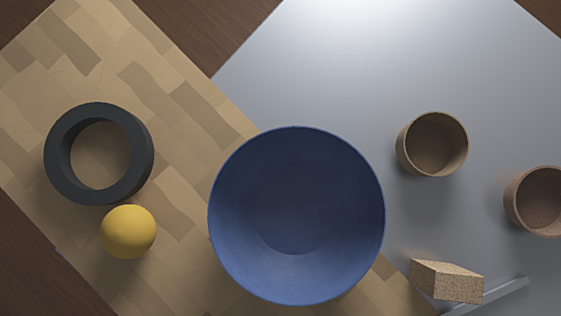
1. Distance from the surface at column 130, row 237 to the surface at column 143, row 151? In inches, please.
around 4 inches
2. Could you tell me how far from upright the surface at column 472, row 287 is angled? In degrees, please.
around 90°
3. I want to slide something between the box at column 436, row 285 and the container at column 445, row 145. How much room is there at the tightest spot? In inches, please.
around 3 inches
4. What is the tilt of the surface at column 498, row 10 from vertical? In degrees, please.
around 90°
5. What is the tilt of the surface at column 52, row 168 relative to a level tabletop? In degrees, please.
around 0°
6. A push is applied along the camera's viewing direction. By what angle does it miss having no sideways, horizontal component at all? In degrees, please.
around 5°
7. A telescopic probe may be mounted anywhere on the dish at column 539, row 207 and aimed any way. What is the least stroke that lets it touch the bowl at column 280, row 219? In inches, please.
around 6 inches
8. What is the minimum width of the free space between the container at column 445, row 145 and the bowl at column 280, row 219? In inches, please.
around 2 inches
